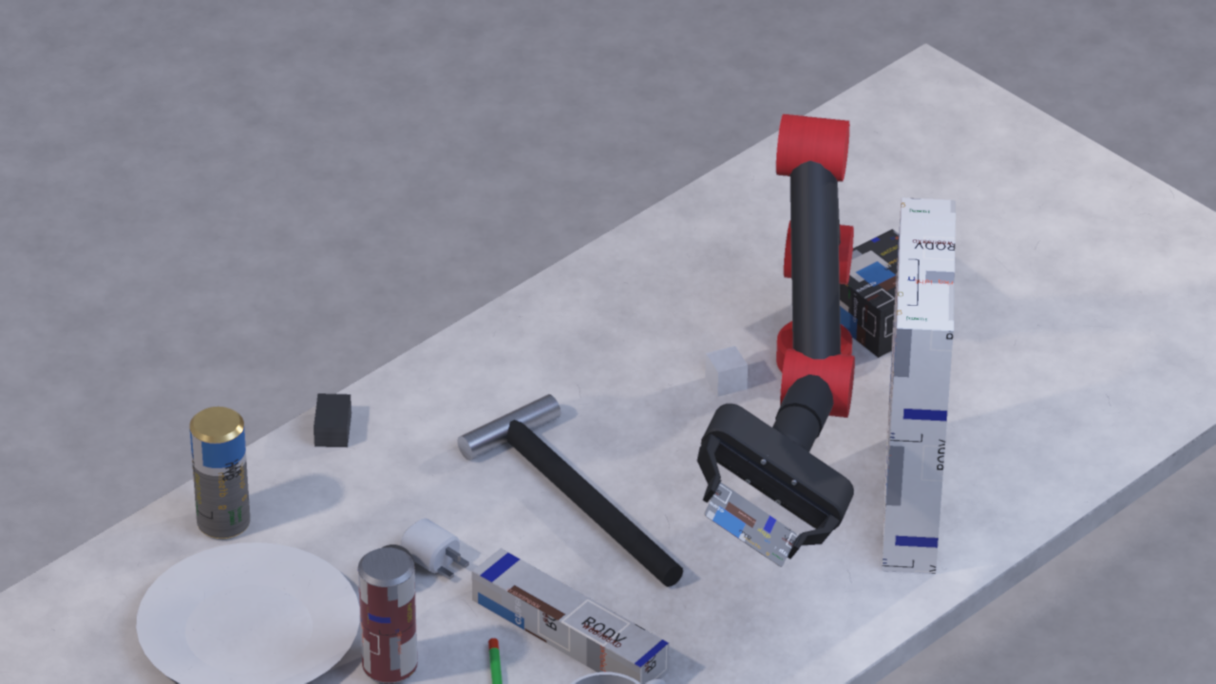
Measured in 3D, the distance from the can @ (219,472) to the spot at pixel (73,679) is 0.25 m.
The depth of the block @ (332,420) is 4.35 m.
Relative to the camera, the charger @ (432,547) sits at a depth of 4.19 m.
